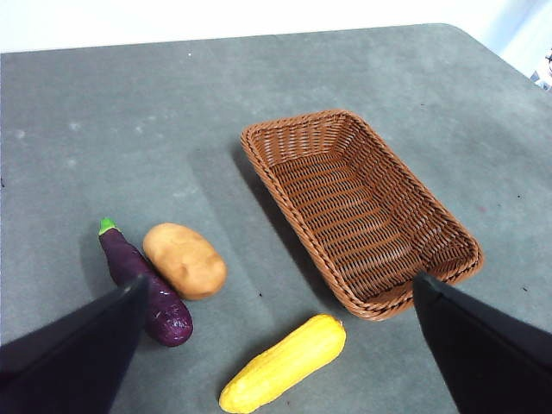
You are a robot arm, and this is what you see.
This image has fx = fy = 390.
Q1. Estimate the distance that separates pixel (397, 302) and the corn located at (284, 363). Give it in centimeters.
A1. 12.4 centimeters.

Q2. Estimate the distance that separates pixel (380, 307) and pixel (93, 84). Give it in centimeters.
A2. 53.8 centimeters.

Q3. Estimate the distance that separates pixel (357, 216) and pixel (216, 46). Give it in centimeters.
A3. 46.0 centimeters.

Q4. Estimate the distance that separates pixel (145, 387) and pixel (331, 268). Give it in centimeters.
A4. 20.5 centimeters.

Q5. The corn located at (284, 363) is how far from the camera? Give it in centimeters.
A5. 34.9 centimeters.

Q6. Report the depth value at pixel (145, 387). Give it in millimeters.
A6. 353 millimeters.

